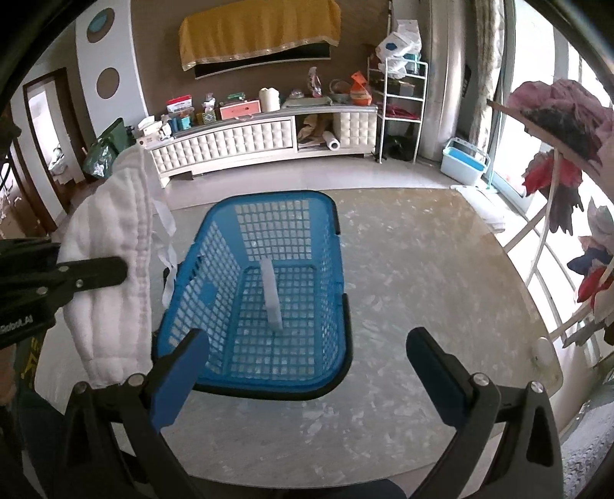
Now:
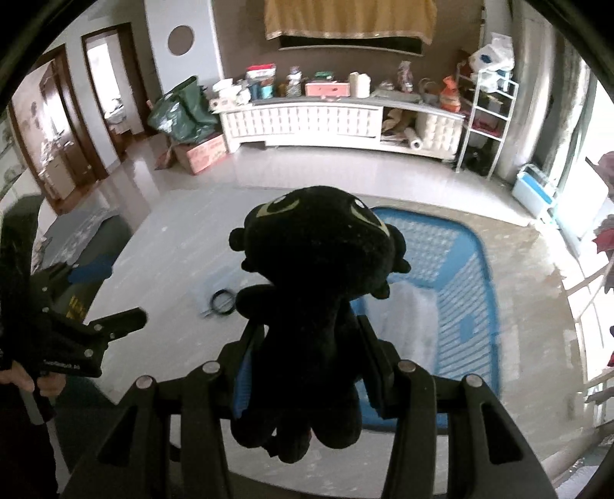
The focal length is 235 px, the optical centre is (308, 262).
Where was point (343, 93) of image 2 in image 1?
[255, 111]
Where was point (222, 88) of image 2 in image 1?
[146, 126]
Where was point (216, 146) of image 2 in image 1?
hidden
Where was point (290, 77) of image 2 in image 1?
[205, 104]
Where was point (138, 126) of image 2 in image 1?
[79, 175]
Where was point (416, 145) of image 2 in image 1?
[334, 145]
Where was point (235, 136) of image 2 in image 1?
[163, 171]
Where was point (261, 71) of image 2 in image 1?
[179, 104]
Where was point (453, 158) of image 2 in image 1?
[374, 150]
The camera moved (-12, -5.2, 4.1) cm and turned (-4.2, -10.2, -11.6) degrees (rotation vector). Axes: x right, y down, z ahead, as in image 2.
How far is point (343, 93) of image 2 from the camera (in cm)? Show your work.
In image 1: (255, 111)
Lens distortion: too large to triangulate
Estimated depth ≈ 112.8 cm
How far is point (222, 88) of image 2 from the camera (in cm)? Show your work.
In image 1: (146, 126)
Lens distortion: too large to triangulate
Estimated depth ≈ 115.2 cm
